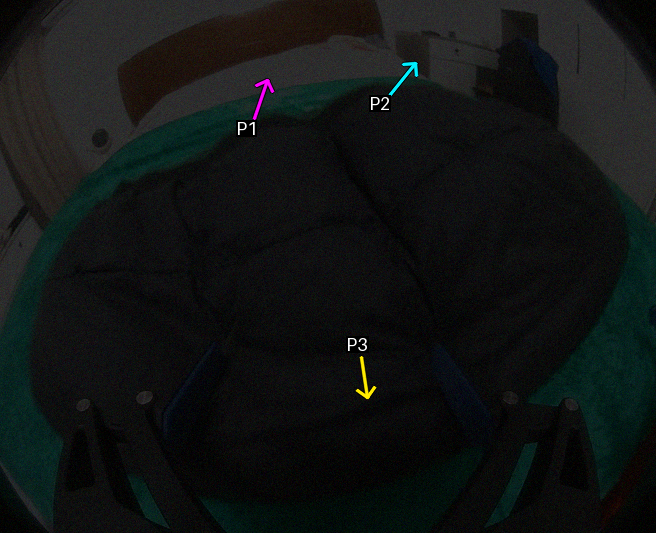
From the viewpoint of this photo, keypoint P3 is 8.7 cm away.
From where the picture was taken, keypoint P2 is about 118.9 cm away.
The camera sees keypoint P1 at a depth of 95.5 cm.
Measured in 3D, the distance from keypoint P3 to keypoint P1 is 133.0 cm.
